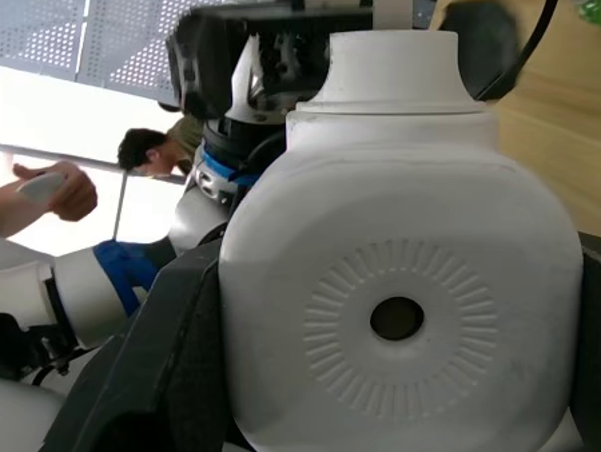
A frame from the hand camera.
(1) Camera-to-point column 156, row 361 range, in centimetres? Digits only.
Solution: 6.5
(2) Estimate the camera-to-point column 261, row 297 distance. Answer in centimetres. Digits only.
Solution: 8.0
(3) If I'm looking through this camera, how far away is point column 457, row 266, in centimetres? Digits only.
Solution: 7.7
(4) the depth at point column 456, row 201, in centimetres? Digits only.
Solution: 7.4
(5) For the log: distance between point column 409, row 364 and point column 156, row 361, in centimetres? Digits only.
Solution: 3.9
